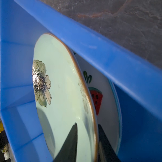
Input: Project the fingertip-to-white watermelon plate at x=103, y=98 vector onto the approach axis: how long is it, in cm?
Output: 2.9 cm
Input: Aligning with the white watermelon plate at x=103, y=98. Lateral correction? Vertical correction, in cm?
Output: 2.3 cm right, 1.5 cm up
